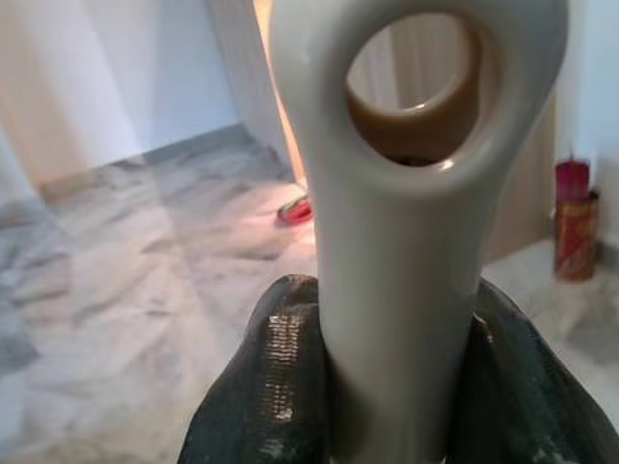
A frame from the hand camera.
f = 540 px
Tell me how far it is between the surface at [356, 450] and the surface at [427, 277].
2.9 centimeters

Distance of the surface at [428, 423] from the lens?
7.6 centimeters

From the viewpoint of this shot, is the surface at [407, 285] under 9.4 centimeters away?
yes

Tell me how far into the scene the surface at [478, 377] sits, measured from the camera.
7.2 centimeters

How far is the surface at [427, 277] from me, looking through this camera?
6.0 centimeters

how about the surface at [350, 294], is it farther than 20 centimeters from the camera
no

